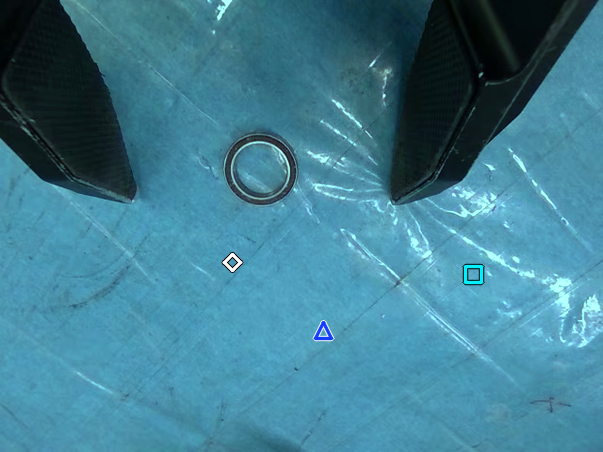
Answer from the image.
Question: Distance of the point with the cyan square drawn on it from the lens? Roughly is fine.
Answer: Roughly 0.11 m

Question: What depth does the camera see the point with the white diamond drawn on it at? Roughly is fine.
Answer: Roughly 0.12 m

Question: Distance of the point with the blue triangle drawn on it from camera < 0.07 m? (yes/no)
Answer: No

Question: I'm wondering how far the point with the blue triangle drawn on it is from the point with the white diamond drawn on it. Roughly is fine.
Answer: Roughly 0.04 m

